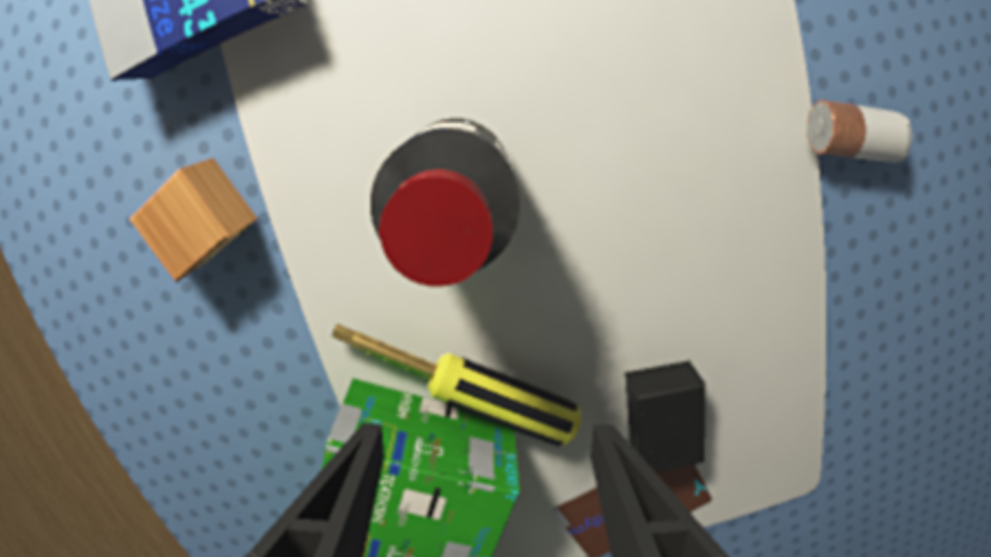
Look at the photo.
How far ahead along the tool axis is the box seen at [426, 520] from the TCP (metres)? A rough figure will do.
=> 0.12 m
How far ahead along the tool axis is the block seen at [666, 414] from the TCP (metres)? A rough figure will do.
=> 0.16 m
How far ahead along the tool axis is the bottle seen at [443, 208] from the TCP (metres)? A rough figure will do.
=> 0.07 m
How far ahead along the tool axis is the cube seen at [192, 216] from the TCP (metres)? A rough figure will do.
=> 0.15 m
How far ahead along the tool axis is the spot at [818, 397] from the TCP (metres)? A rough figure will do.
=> 0.19 m
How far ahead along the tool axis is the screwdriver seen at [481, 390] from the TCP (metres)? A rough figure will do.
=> 0.16 m
